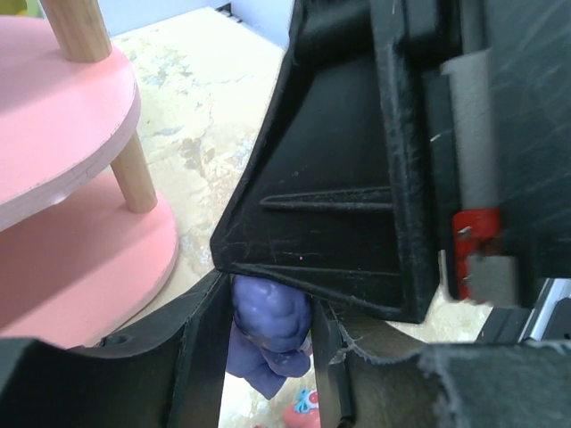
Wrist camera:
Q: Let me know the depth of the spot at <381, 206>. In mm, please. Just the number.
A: 79
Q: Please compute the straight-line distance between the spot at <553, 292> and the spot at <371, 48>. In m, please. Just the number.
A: 0.431
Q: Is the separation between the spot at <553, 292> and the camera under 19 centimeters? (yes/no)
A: No
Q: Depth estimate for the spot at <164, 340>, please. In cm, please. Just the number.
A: 7.3
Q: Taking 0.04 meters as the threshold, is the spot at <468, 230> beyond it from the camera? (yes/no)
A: Yes
